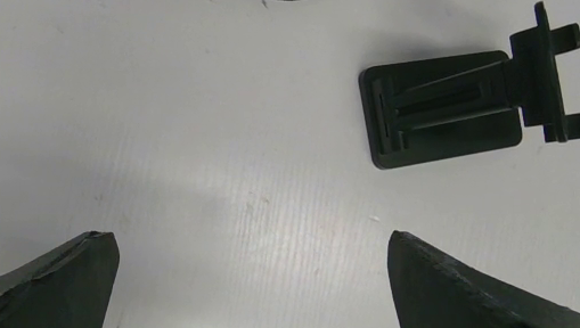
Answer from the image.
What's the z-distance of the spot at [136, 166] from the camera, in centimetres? About 29.6 centimetres
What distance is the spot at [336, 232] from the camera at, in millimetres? About 326 millimetres
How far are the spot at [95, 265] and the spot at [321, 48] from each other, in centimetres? About 24.1 centimetres
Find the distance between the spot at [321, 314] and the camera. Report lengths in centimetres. About 32.0 centimetres
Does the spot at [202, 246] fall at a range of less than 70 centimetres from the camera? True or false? True
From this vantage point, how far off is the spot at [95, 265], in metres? About 0.128 metres
